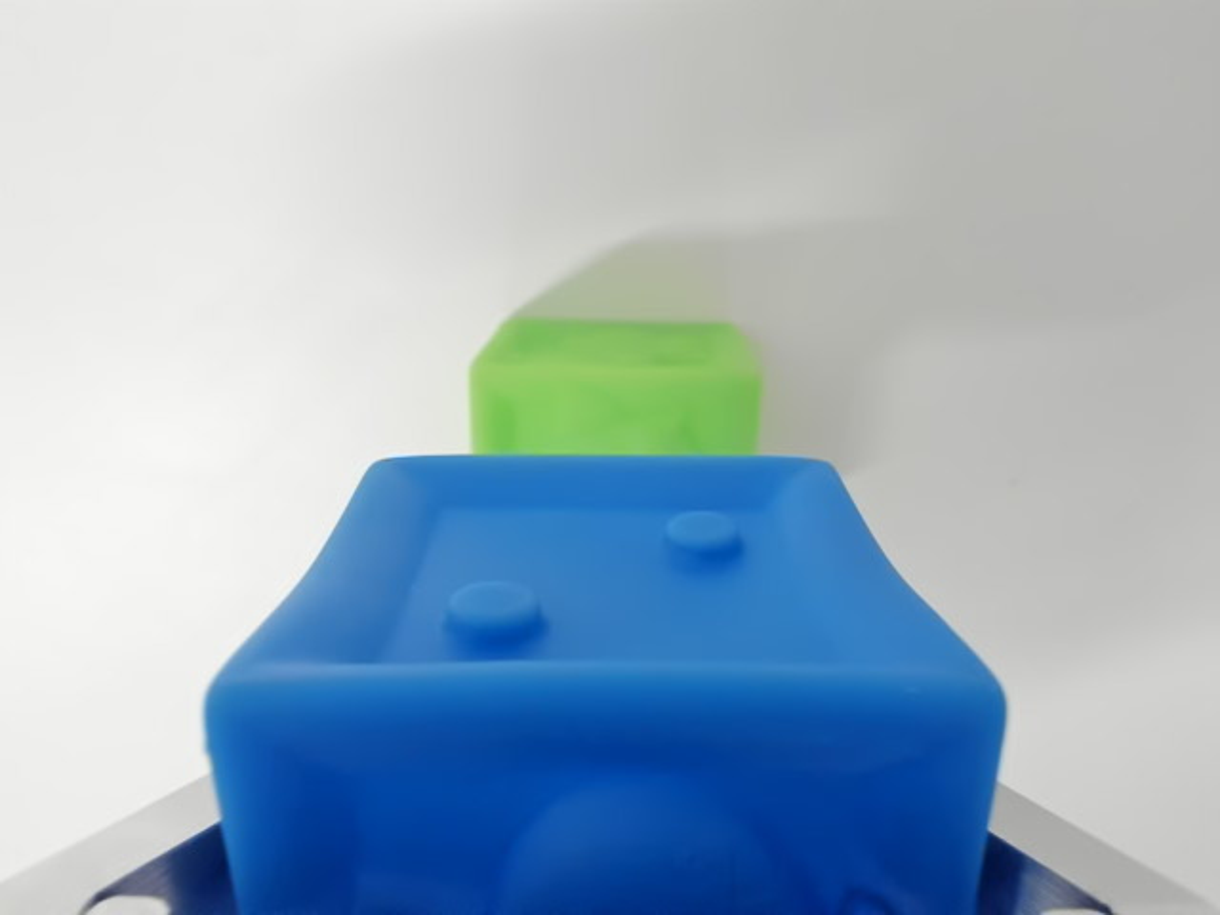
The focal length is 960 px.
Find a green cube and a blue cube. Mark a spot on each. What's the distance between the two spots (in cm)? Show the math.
Green cube: pixel (557, 386), depth ≈ 17.6 cm
Blue cube: pixel (515, 628), depth ≈ 7.5 cm
Difference in the image plane ≈ 2.7 cm
Depth difference = 17.6 − 7.5 = 10.1 cm
Straight-line distance = √(difference in the image plane² + depth difference²) = √(2.7² + 10.1²) = 10.5 cm
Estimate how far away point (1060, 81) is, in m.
0.210
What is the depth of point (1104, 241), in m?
0.219
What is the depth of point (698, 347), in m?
0.204
